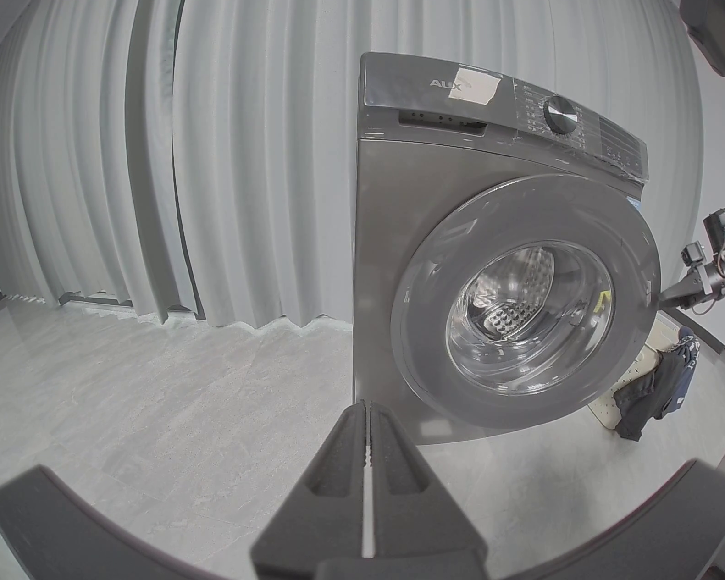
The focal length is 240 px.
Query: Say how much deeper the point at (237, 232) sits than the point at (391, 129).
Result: Around 57.9 cm, I think.
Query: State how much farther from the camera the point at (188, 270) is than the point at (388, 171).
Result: Approximately 65.1 cm.
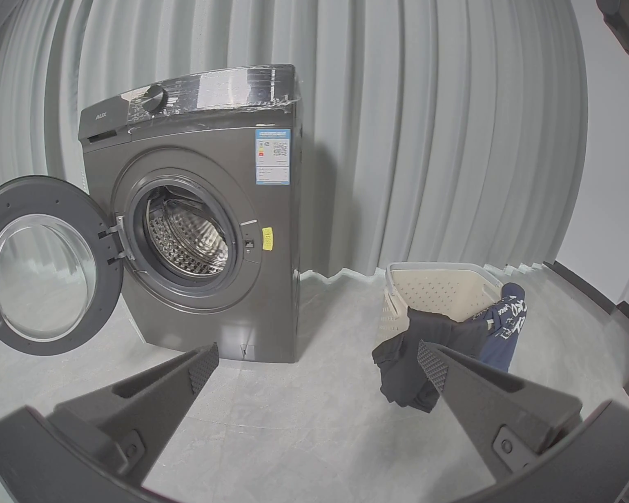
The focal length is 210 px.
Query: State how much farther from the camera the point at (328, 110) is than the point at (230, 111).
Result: Approximately 48.5 cm.
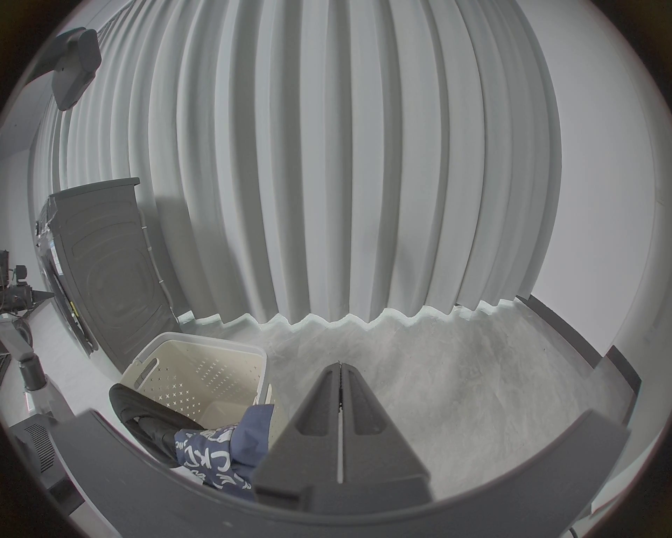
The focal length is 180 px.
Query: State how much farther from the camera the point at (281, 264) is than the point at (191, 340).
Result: Approximately 38.3 cm.
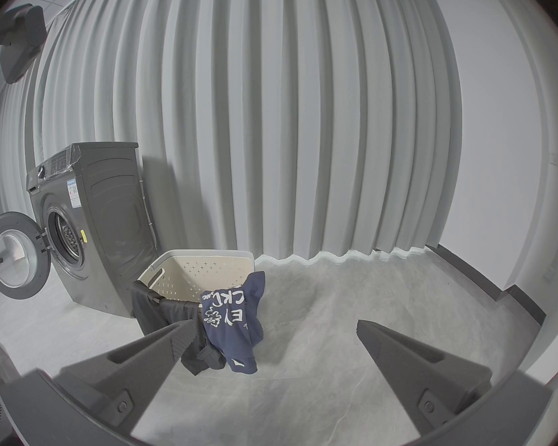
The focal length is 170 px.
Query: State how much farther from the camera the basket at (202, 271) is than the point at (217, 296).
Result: Approximately 27.3 cm.
